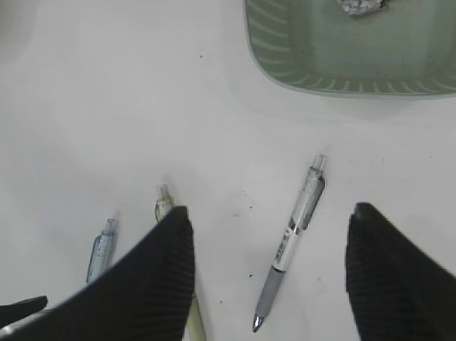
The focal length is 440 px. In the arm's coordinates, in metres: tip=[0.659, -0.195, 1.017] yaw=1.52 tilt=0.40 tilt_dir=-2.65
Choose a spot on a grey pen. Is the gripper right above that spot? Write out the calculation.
Grey pen: at (314, 186)
Going straight down, the gripper lands at: (323, 132)
Error right in the picture ≈ -0.006 m
Error up in the picture ≈ -0.040 m
Picture right, in the arm's axes = (cos(yaw), sin(yaw)) = (cos(1.52), sin(1.52)) = (0.051, 0.999)
Picture up, in the arm's axes = (-sin(yaw), cos(yaw)) = (-0.999, 0.051)
Move = error right × picture right + error up × picture up = -0.006 × (0.051, 0.999) + (-0.040) × (-0.999, 0.051) = (0.040, -0.008) m
Target = tip + move = (0.659, -0.195) + (0.040, -0.008) = (0.699, -0.203) m
Distance to move = √(0.040² + (-0.008)²) = 0.041 m
Lined up (within 0.02 m)? 0.041 ≥ 0.02, so no
